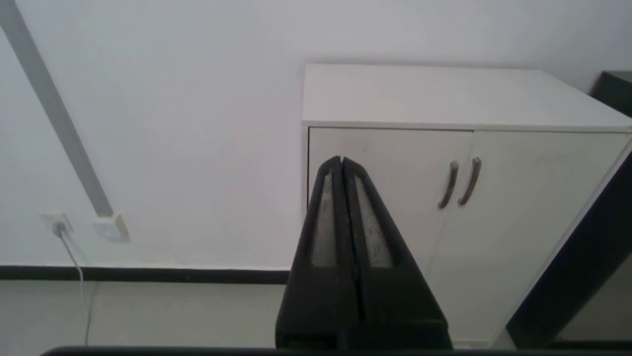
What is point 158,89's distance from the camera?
2.107 feet

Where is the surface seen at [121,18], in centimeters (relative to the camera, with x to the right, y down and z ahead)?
(-34.4, -29.3, 56.8)

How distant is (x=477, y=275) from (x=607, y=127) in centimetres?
31.8

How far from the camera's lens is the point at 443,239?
54.4 centimetres

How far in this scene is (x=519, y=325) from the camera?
834 millimetres

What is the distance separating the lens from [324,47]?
0.602m

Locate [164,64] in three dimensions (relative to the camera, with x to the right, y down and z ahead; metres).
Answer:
(-0.289, -0.226, 0.616)

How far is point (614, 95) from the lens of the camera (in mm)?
603

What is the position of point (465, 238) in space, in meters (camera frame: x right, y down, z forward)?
(0.255, 0.095, 0.543)

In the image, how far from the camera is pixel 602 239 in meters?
0.613

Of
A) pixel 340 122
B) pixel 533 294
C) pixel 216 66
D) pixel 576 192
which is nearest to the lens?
pixel 340 122

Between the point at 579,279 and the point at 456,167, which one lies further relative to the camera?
the point at 579,279

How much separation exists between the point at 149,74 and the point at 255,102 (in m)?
0.209

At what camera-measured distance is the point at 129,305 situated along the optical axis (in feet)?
3.092

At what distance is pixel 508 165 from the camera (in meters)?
0.459

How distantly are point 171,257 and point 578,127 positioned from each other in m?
0.972

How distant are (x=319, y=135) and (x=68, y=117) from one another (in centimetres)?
59.3

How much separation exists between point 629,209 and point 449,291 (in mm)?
347

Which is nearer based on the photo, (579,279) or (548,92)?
(548,92)

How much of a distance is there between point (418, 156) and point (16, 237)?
3.563 ft

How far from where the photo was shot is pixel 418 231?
0.530 meters

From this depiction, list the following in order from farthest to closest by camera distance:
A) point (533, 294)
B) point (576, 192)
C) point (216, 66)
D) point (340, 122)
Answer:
point (533, 294)
point (216, 66)
point (576, 192)
point (340, 122)

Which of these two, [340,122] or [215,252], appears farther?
[215,252]
